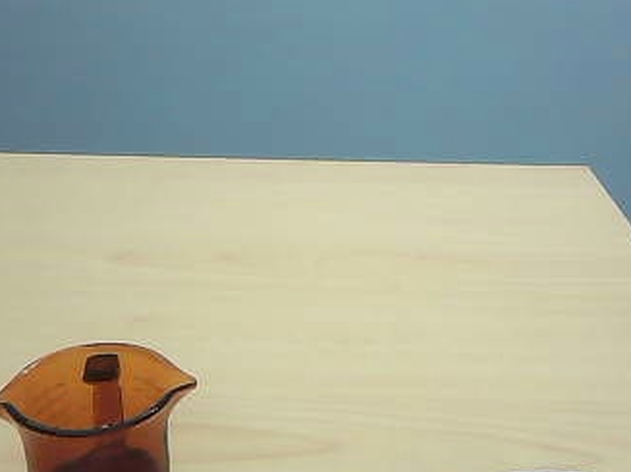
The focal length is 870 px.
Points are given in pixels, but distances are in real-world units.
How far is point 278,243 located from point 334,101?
127.9 cm

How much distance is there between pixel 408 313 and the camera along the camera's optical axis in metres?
0.499

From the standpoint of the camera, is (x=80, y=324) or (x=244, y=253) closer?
(x=80, y=324)

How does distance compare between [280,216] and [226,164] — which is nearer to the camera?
[280,216]

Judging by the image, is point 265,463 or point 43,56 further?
point 43,56

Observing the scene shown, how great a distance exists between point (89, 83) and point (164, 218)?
4.109 ft

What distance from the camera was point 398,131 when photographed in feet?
6.120

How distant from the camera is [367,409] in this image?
41.5 centimetres

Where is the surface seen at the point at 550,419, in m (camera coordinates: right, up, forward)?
(0.111, -0.086, 0.410)

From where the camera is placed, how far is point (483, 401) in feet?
1.386

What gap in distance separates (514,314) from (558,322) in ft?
0.082

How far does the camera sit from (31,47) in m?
1.744

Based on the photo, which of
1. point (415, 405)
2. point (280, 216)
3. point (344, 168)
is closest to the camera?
point (415, 405)

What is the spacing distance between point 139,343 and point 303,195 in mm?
229

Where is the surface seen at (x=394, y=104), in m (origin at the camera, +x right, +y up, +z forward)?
(0.166, 0.276, 1.839)

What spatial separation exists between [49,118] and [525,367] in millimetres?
1539

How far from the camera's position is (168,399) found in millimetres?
316

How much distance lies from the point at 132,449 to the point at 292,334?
0.177m

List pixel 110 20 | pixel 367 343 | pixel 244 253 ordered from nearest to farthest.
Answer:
pixel 367 343 < pixel 244 253 < pixel 110 20

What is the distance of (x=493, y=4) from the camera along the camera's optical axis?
69.21 inches

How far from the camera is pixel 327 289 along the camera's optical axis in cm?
52.5

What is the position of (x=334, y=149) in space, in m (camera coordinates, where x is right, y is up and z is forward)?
(0.042, 0.186, 1.877)

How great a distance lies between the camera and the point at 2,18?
1715 millimetres
